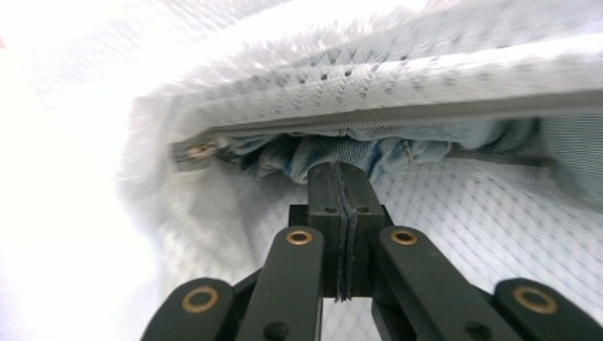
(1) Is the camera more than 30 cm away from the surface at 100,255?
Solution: no
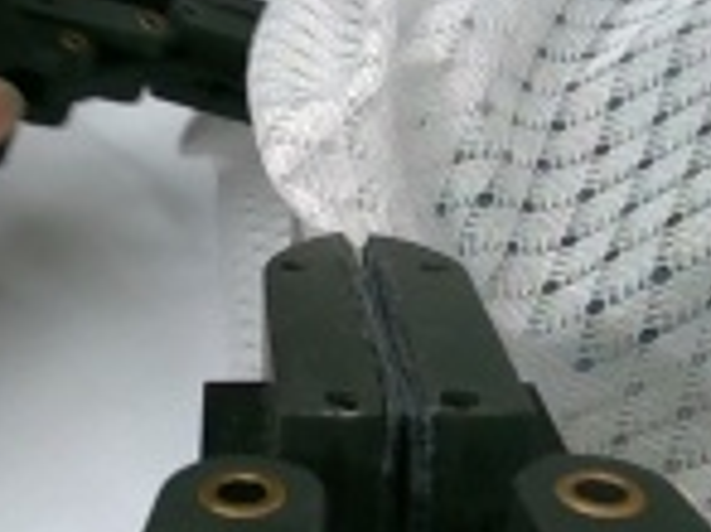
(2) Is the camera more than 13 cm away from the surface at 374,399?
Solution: no
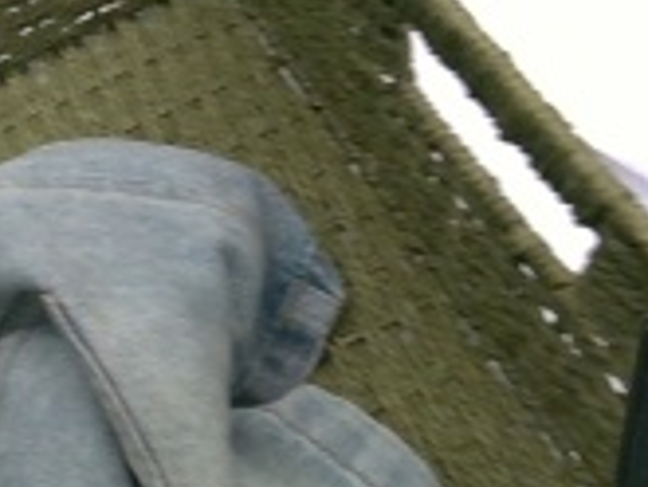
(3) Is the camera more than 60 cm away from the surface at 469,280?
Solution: no
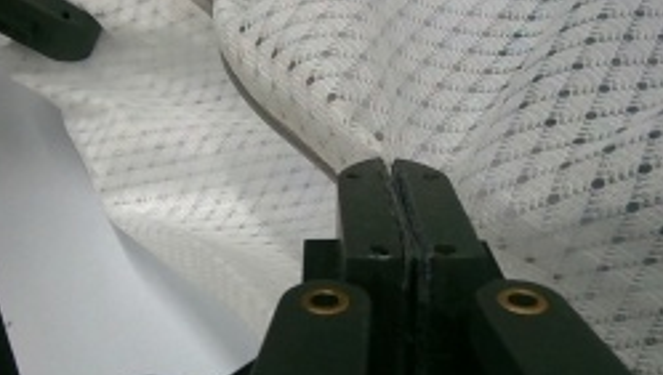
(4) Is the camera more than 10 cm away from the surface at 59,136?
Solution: yes
